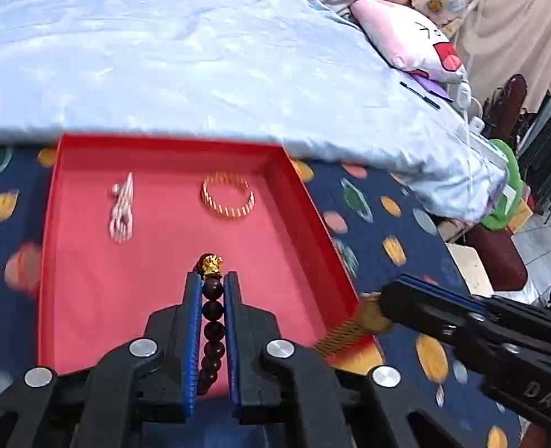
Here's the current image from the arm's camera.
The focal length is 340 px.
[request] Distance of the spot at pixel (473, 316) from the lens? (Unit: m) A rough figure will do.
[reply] The camera is 0.12 metres from the spot at pixel (473, 316).
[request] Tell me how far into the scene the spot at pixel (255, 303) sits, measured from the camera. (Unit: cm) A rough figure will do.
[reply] Maybe 30 centimetres.
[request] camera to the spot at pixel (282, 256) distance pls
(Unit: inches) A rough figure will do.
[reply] Maybe 13 inches.
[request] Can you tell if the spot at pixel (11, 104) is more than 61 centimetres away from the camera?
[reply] no
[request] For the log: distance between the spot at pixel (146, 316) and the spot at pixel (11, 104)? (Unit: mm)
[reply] Around 274 millimetres.
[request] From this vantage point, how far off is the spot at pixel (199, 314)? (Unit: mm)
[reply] Approximately 100 millimetres.
